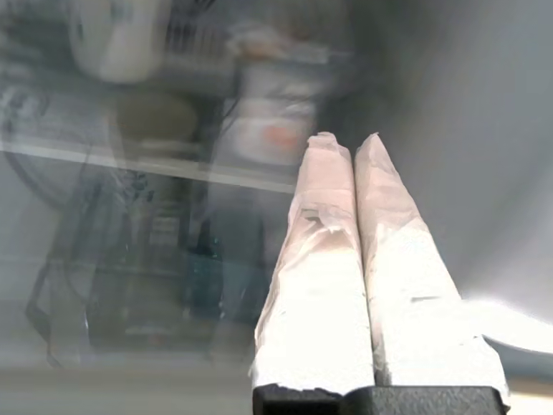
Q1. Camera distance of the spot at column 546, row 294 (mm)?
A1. around 532 millimetres

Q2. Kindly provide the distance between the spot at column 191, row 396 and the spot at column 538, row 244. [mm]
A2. around 500 millimetres

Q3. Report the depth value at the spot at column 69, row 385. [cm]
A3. around 30.6 centimetres

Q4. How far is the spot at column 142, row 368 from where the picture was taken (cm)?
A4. around 32.7 centimetres

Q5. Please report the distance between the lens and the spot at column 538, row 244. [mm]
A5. around 596 millimetres

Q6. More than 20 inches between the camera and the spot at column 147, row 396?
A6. no

